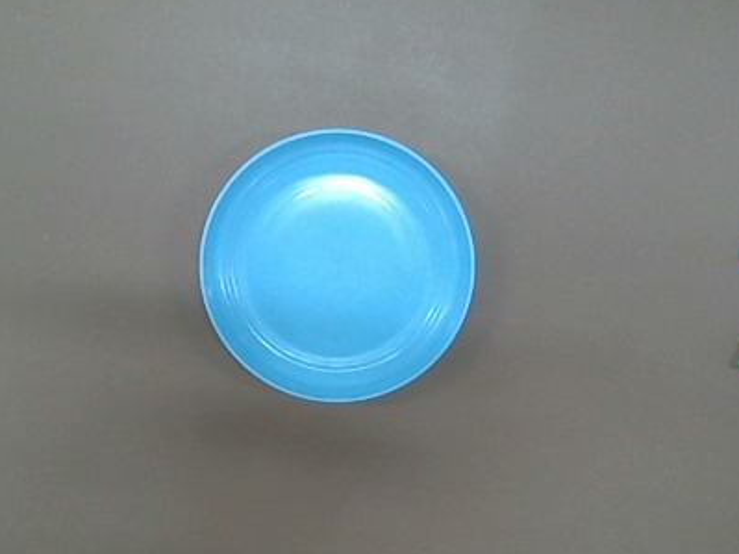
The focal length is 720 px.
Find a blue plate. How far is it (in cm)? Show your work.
Position in the image: (336, 256)
Edges: (200, 265), (473, 265)
Size in the image = 473 - 200 = 273 px
Actual size ≈ 19.6 cm
Distance from the camera = focal length · actual size / size in the image = 720 · 19.6 / 273 = 51.7 cm
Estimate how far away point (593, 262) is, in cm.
53.9
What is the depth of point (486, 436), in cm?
56.5
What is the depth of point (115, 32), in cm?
50.7
